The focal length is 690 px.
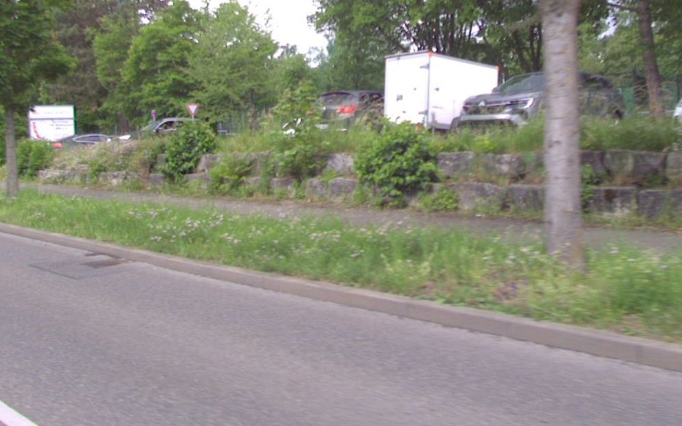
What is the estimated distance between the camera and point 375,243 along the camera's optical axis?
7.67 m

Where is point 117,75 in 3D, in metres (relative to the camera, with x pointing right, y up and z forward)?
(-17.60, 10.50, 53.18)

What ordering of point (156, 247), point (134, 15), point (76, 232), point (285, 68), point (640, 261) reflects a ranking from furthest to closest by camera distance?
1. point (134, 15)
2. point (285, 68)
3. point (76, 232)
4. point (156, 247)
5. point (640, 261)

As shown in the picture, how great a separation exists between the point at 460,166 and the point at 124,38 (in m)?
45.3

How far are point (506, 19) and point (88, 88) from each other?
35.8m

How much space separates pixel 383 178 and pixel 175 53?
3792cm

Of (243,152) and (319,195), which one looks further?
(243,152)

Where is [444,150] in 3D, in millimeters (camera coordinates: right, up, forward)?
(1884, 1115, 12469)

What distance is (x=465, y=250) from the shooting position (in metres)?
7.03

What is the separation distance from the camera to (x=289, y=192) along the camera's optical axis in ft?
48.7

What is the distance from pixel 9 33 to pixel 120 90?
125 ft

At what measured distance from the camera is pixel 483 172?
11.6 meters

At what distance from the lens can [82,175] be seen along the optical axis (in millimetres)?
22760

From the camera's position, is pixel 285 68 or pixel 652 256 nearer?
pixel 652 256

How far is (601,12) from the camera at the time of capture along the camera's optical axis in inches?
1011

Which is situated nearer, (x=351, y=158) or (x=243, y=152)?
(x=351, y=158)

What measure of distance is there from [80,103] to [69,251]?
162ft

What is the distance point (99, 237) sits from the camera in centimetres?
1112

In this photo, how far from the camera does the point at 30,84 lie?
56.8 ft

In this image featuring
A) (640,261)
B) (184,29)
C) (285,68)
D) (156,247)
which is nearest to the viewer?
(640,261)

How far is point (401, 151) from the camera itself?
1244 centimetres

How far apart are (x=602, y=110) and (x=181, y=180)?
10901 millimetres

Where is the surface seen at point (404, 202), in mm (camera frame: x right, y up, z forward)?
(1149, 197, 12372)
